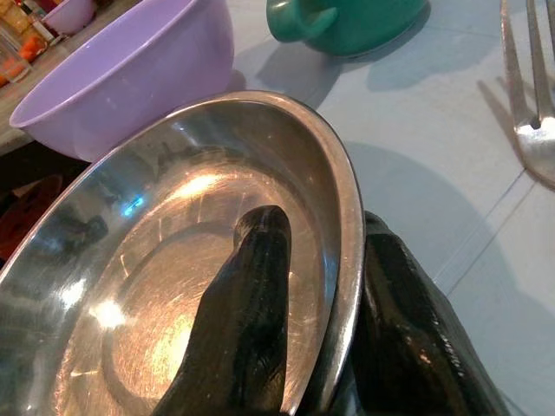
Point 239,105 lies at roughly 6 inches from the camera.
From the viewpoint of this photo, point 361,21 is 6 inches away.
Point 193,151 and point 280,90 sit about 3 inches from each other.
Point 280,90 appears at a camera distance of 8 inches.
Comparing point 267,212 and point 196,60, the smaller distance from the camera belongs to point 267,212.
From the lens, point 193,151 is about 7 inches away.
The vector from point 267,212 to point 196,60 has a length of 4 inches.
